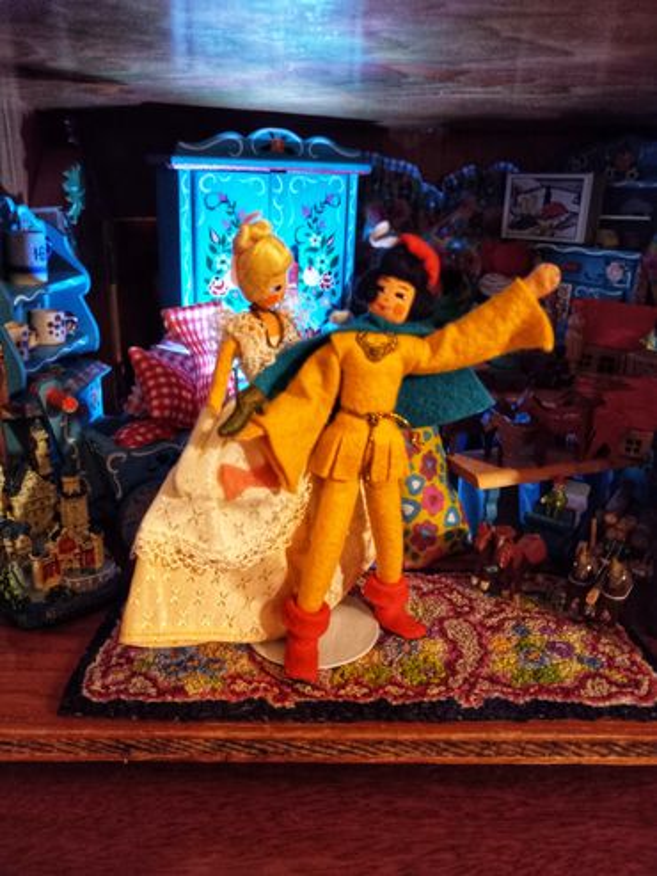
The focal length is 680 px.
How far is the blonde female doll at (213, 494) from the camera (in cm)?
40.6
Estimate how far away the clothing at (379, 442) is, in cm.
35.2
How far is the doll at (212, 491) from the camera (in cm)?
40.6
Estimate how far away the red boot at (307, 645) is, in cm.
35.9
